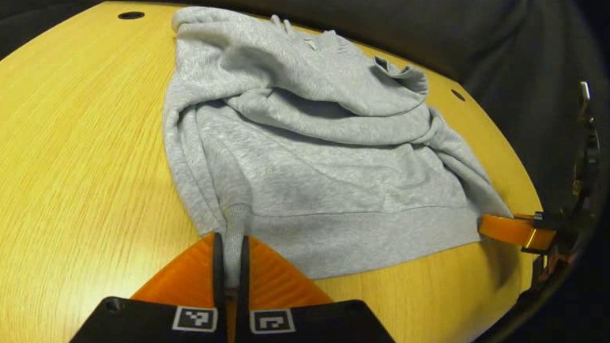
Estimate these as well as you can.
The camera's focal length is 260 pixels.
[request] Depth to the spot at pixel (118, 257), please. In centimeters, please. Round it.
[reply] about 11 centimeters
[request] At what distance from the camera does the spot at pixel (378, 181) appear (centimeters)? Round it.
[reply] about 22 centimeters
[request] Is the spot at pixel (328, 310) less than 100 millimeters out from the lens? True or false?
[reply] true
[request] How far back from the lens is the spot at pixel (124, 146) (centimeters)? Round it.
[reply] about 15 centimeters
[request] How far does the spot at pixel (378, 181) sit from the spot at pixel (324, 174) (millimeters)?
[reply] about 55 millimeters
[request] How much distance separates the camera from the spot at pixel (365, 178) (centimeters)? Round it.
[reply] about 22 centimeters
